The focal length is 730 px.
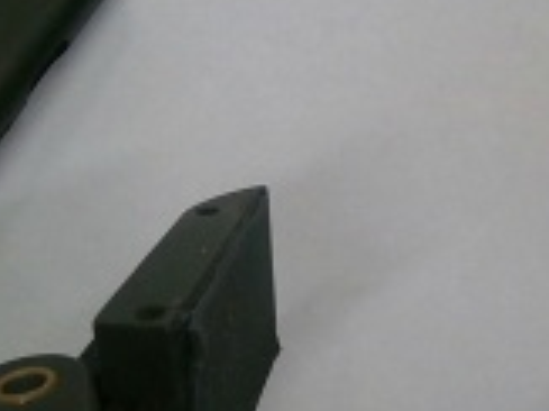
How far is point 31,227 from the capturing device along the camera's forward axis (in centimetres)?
14.2

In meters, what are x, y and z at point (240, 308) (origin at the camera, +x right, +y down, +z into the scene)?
(-0.004, 0.012, 0.089)

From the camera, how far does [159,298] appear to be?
76 mm

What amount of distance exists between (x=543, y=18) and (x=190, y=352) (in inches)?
7.24

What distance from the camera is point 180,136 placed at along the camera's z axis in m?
0.159

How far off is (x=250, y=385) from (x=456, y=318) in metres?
0.080

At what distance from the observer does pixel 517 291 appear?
16.8cm

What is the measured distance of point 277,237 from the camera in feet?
0.510

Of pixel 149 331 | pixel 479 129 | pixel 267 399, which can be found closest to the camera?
pixel 149 331

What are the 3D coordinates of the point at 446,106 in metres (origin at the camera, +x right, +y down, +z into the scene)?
(0.045, -0.026, 0.187)

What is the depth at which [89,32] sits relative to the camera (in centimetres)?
16.3

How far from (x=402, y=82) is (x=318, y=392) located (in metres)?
0.084

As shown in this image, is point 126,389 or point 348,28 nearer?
point 126,389

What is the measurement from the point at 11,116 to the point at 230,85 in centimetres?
4.6

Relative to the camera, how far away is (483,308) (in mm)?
163

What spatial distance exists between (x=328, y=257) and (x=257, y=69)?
4.8 cm

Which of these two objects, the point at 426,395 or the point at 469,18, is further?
the point at 469,18

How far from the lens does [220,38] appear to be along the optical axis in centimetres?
17.3

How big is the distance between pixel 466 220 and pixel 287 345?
0.057 meters

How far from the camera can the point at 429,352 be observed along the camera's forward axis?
0.505ft

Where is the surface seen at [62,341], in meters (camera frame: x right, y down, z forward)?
(-0.036, 0.024, 0.134)

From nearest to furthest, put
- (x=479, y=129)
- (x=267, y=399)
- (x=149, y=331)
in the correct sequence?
(x=149, y=331) → (x=267, y=399) → (x=479, y=129)

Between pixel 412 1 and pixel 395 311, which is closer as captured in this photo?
pixel 395 311
